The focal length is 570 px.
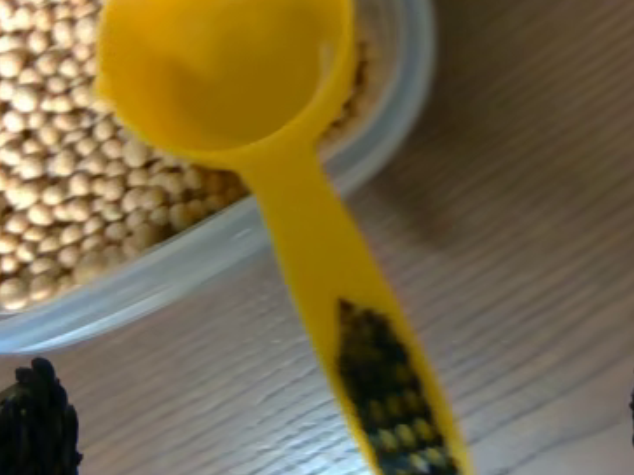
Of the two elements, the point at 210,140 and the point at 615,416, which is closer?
the point at 210,140

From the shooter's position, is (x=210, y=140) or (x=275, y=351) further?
(x=275, y=351)

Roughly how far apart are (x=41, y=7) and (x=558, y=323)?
19.4 centimetres

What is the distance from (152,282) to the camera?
0.456 feet

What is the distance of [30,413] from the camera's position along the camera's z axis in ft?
0.284

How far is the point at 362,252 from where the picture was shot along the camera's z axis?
4.91 inches

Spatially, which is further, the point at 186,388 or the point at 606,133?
the point at 186,388

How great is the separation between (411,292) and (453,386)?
36mm

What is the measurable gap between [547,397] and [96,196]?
16.1cm

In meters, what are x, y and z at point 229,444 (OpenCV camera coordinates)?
(-0.031, 0.075, 0.210)

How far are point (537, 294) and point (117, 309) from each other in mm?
136

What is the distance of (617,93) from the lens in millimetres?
191

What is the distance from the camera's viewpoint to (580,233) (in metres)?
0.193

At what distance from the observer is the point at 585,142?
0.192 meters

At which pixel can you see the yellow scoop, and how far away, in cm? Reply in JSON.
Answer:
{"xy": [226, 42], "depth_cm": 16.0}

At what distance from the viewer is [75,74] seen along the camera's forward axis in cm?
16.6

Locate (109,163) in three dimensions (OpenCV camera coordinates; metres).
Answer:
(-0.060, -0.022, 0.165)

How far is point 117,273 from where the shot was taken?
0.141 metres
